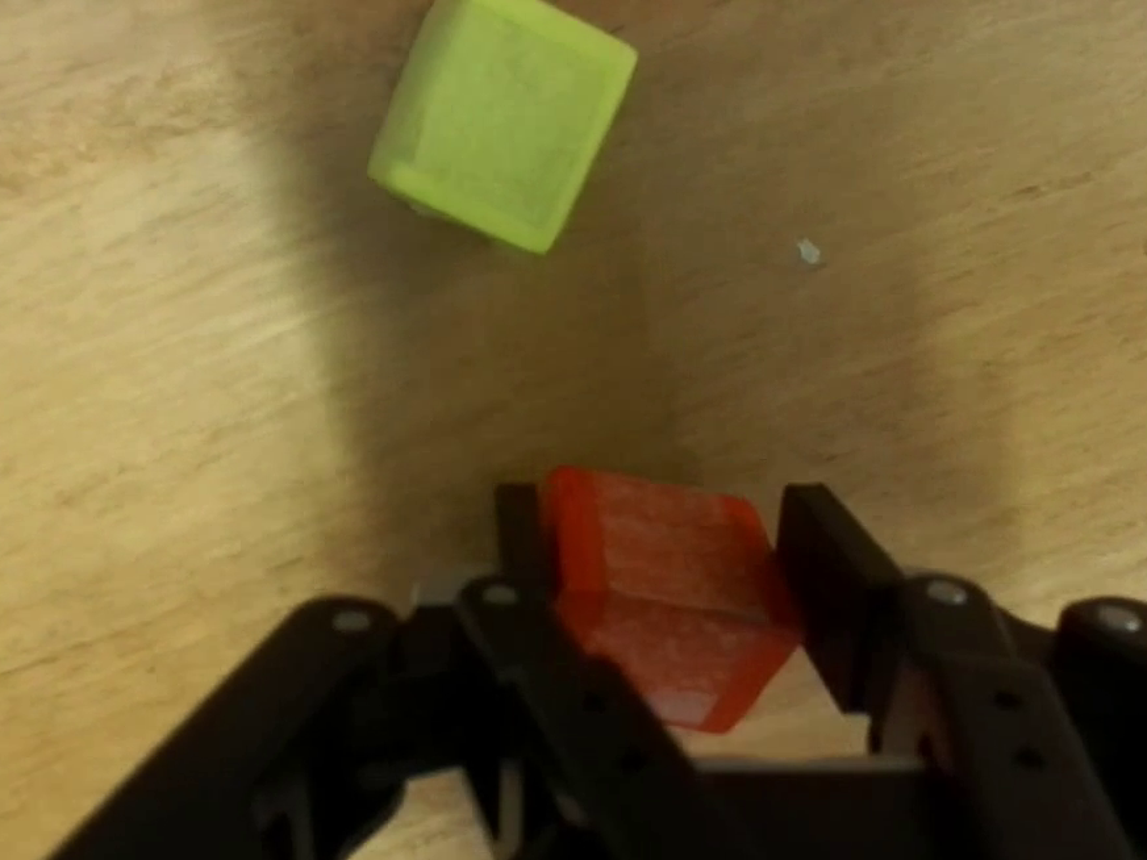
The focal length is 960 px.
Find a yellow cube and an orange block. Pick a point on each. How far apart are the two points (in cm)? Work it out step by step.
Yellow cube: pixel (513, 125), depth ≈ 14.0 cm
Orange block: pixel (684, 567), depth ≈ 15.1 cm
Difference across the image ≈ 7.0 cm
Depth difference = 15.1 − 14.0 = 1.1 cm
Distance = √(difference across the image² + depth difference²) = √(7.0² + 1.1²) = 7.1 cm
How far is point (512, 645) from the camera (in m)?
0.112
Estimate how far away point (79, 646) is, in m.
0.190
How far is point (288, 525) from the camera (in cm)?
18.5
